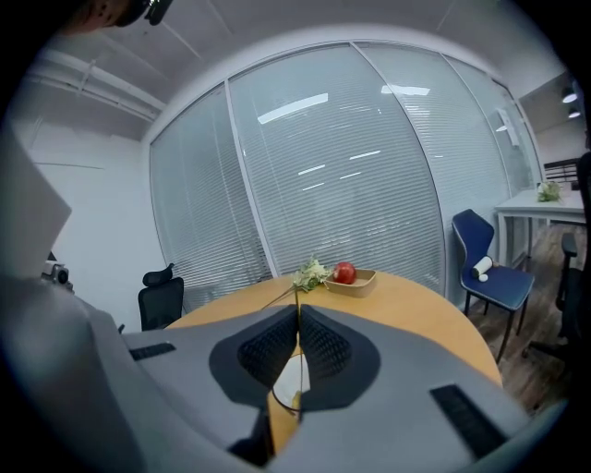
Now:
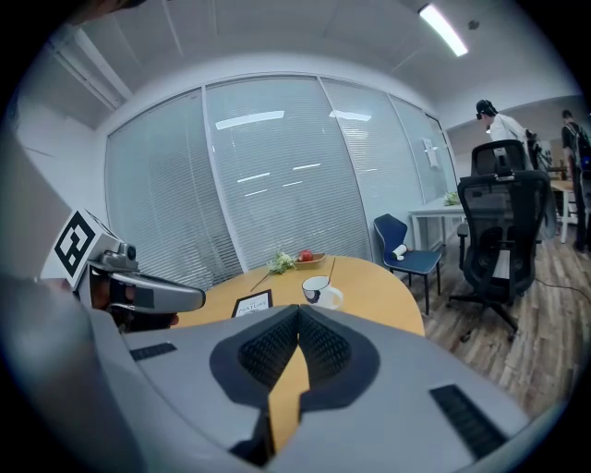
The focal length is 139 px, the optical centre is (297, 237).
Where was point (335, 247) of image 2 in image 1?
[396, 255]
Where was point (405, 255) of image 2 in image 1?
[489, 273]
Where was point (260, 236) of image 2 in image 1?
[294, 237]
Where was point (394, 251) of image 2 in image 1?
[476, 266]
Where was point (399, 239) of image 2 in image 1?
[483, 248]
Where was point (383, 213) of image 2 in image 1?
[464, 209]
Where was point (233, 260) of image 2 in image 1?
[262, 261]
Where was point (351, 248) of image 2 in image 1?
[421, 255]
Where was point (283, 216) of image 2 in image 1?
[322, 211]
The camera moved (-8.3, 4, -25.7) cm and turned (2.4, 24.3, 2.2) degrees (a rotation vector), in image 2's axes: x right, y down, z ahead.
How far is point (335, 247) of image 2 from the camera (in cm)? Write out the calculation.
Same point in image 1: (396, 255)
Lens distortion: too large to triangulate
Depth ~ 112.9 cm
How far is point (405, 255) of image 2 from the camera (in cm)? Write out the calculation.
Same point in image 1: (489, 273)
Lens distortion: too large to triangulate
Depth ~ 109.3 cm
